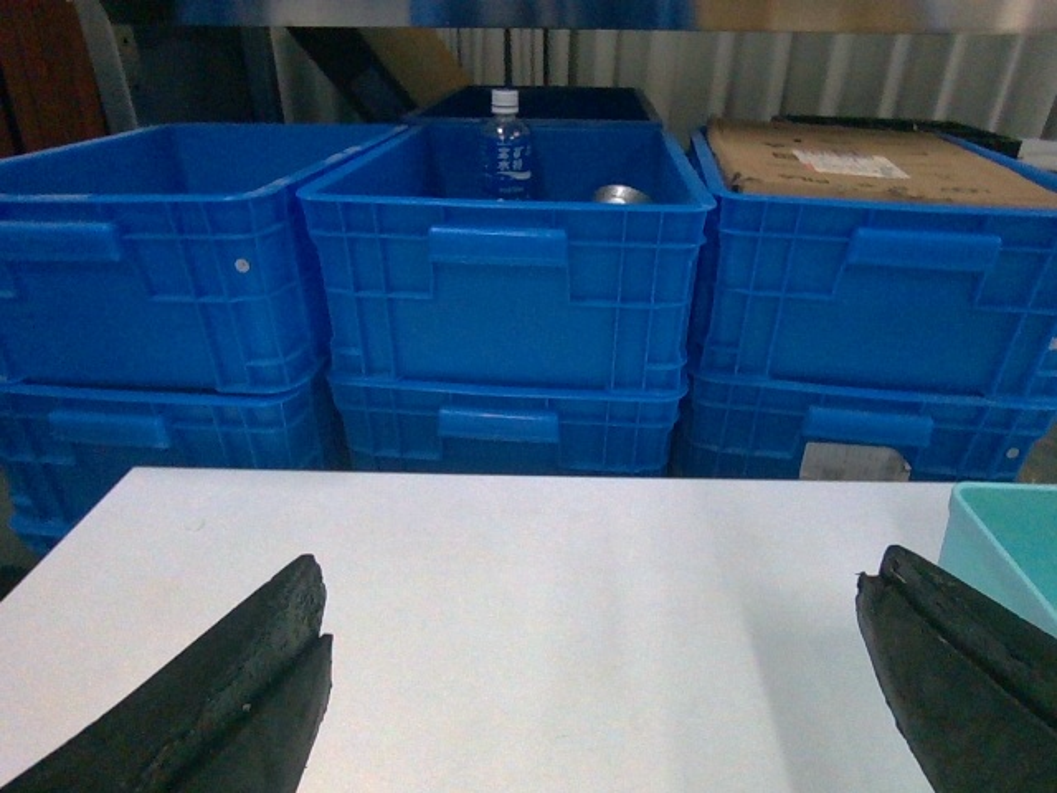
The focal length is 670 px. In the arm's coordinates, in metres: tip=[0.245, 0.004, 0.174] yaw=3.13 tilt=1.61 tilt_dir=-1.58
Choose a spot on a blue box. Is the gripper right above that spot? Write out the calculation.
Blue box: at (559, 289)
Where the gripper would land: below the image
Error right in the image ≈ 0.005 m
Error up in the image ≈ 0.437 m
Image right, in the arm's axes = (cos(yaw), sin(yaw)) = (cos(3.13), sin(3.13)) = (-1.000, 0.012)
Image up, in the arm's axes = (-sin(yaw), cos(yaw)) = (-0.012, -1.000)
Move = error right × image right + error up × image up = 0.005 × (-1.000, 0.012) + 0.437 × (-0.012, -1.000) = (-0.010, -0.437) m
New position = tip + move = (0.245, 0.004) + (-0.010, -0.437) = (0.235, -0.433) m
Length of the move = √((-0.010)² + (-0.437)²) = 0.437 m
Lined up (within 0.02 m)? 0.437 ≥ 0.02, so no
